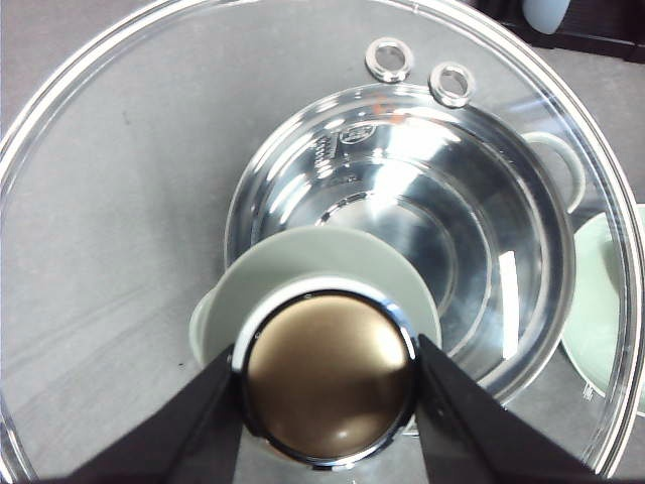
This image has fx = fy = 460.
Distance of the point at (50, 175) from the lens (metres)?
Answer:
0.453m
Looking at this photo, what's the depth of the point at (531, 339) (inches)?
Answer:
13.0in
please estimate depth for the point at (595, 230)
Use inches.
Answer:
18.5in
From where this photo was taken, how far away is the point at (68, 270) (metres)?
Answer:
0.435m
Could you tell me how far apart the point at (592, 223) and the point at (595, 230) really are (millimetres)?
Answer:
13mm
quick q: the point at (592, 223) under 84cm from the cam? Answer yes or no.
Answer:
Yes
